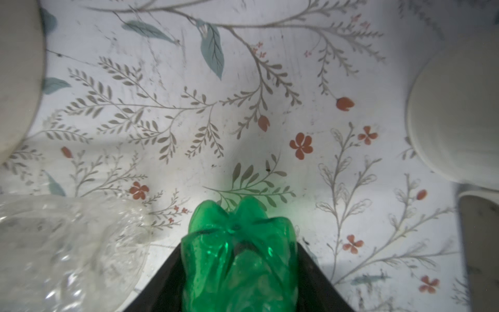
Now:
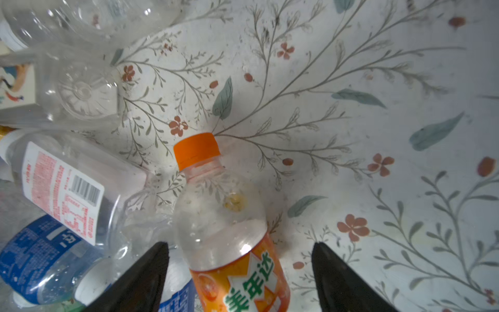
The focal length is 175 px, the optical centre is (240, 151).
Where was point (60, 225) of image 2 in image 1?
out of view
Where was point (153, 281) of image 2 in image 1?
on the gripper
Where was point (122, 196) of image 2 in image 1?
out of view
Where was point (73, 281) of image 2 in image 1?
out of view
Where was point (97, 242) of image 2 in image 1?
out of view
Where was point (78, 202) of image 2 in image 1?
out of view
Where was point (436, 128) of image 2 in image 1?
out of view
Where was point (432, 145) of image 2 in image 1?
out of view
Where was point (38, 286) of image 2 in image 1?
out of view
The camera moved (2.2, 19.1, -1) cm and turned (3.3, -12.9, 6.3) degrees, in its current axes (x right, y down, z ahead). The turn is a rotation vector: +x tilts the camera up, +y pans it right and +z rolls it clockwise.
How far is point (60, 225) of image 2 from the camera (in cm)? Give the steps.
In image 1: out of view, so can't triangulate
Depth ≈ 15.7 cm
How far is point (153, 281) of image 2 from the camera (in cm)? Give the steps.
In image 1: it moves with the camera, so can't triangulate
Depth ≈ 8.0 cm
